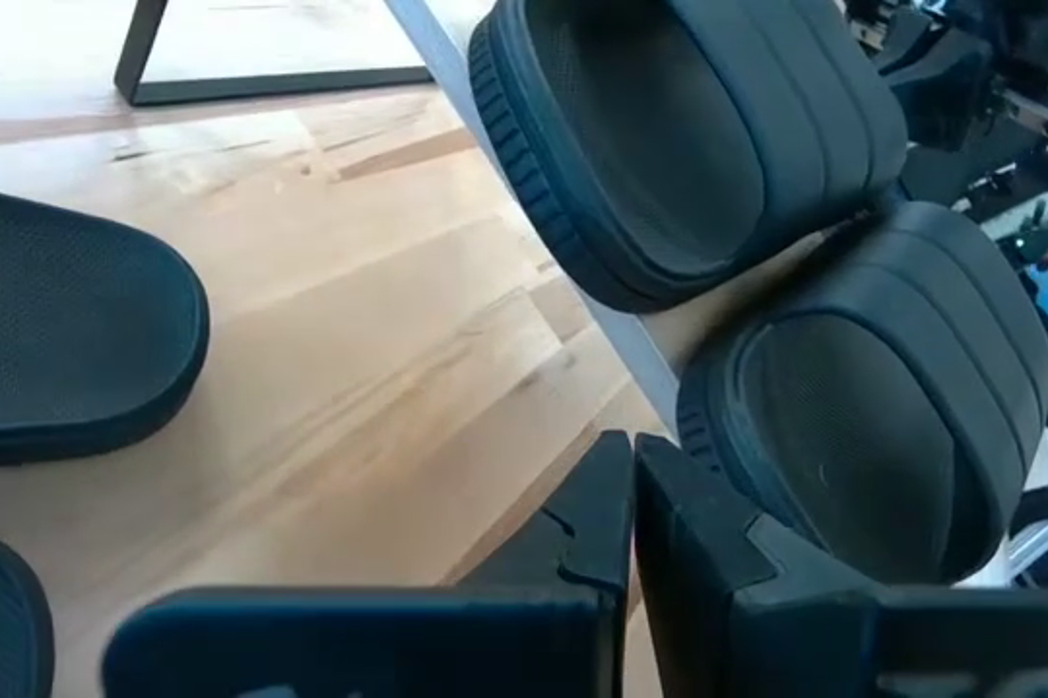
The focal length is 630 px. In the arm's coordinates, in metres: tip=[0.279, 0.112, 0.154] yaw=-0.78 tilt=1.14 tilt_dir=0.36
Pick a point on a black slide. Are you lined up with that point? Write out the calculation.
Black slide: pixel (82, 297)
Where the gripper would land if lowered straight down: (281, 628)
Offset right in the picture ≈ -0.094 m
Offset up in the picture ≈ 0.078 m
Picture right, in the arm's axes = (cos(yaw), sin(yaw)) = (cos(-0.78), sin(-0.78)) = (0.711, -0.703)
Picture up, in the arm's axes = (-sin(yaw), cos(yaw)) = (0.703, 0.711)
Move = offset right × picture right + offset up × picture up = -0.094 × (0.711, -0.703) + 0.078 × (0.703, 0.711) = (-0.012, 0.122) m
New position = tip + move = (0.279, 0.112) + (-0.012, 0.122) = (0.267, 0.234) m
Distance to move = √((-0.012)² + 0.122²) = 0.123 m
Lined up (within 0.02 m)? 0.123 ≥ 0.02, so no
